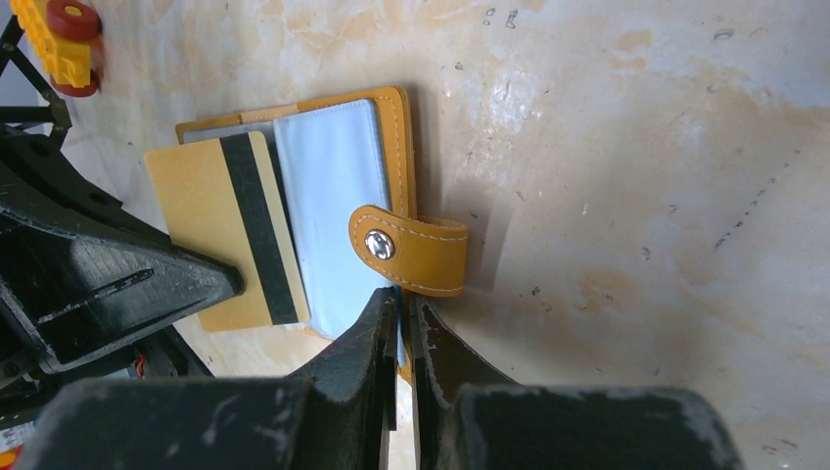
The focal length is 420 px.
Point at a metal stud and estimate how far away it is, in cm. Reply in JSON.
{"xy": [379, 242], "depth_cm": 13.5}
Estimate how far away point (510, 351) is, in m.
0.132
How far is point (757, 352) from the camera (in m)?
0.091
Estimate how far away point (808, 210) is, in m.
0.080
